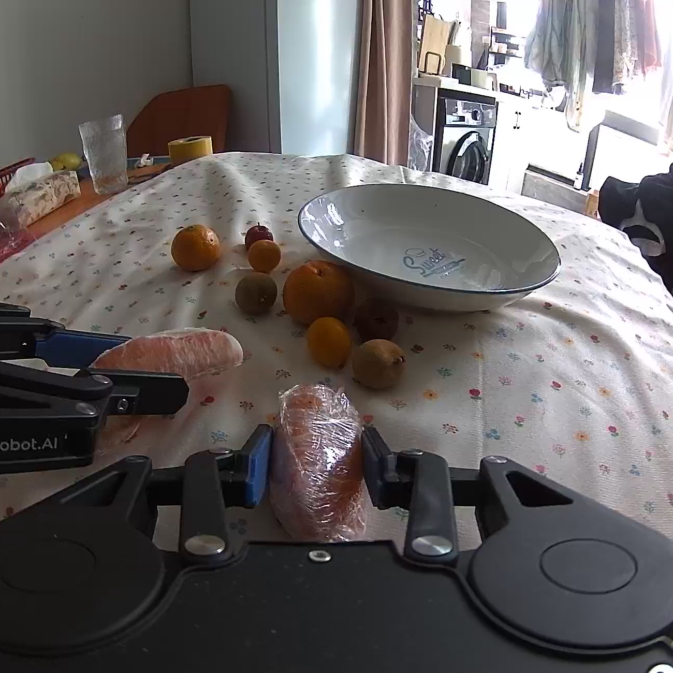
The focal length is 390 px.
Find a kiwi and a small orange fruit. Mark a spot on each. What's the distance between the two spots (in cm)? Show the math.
Kiwi: pixel (378, 363), depth ~ 18.6 cm
Small orange fruit: pixel (194, 248), depth ~ 28.2 cm
Gap in the image plane ~ 14.9 cm
Depth gap = 28.2 - 18.6 = 9.6 cm
Straight-line distance = sqrt(gap in the image plane**2 + depth gap**2) = sqrt(14.9**2 + 9.6**2) = 17.7 cm
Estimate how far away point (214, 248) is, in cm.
29.0
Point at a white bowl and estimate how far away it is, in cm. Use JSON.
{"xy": [427, 246], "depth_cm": 32.0}
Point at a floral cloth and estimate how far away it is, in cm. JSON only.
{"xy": [588, 382], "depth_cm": 19.6}
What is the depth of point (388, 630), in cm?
3.9
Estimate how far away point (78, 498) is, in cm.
6.6
